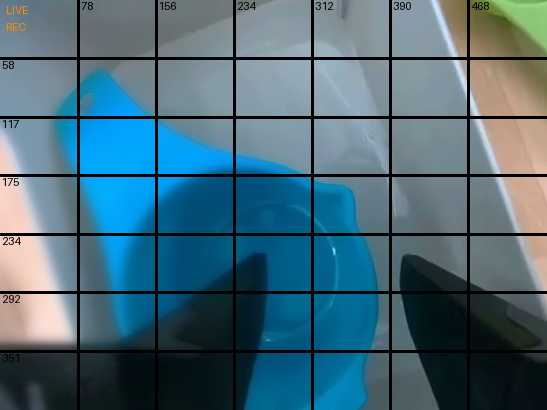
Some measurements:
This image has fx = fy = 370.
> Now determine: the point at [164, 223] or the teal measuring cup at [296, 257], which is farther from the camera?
The teal measuring cup at [296, 257]
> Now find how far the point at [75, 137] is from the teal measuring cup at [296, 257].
9.6 cm
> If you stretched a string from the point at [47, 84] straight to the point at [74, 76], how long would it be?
1.4 cm
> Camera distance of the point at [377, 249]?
16.1 cm
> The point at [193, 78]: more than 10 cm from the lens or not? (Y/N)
Y
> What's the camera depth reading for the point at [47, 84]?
14.8 cm
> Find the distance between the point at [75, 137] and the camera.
13.6 cm
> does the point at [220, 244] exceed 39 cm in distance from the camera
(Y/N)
N
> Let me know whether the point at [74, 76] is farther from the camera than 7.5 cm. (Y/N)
Y
